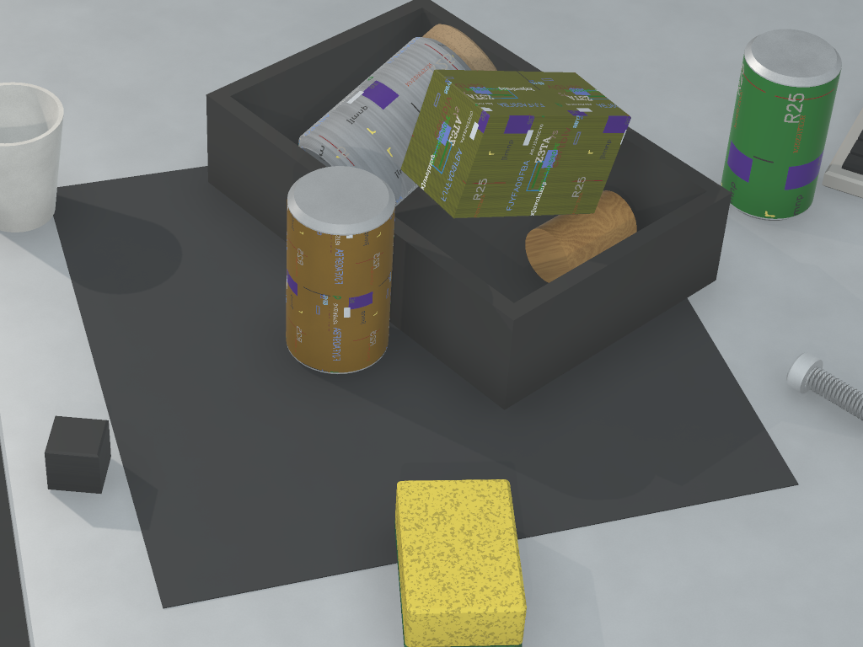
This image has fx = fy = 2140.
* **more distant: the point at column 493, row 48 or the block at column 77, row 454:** the point at column 493, row 48
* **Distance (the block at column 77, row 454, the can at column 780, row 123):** 1.7 ft
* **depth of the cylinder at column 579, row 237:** 4.6 ft
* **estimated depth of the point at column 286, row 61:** 4.9 ft
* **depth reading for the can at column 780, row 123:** 4.7 ft
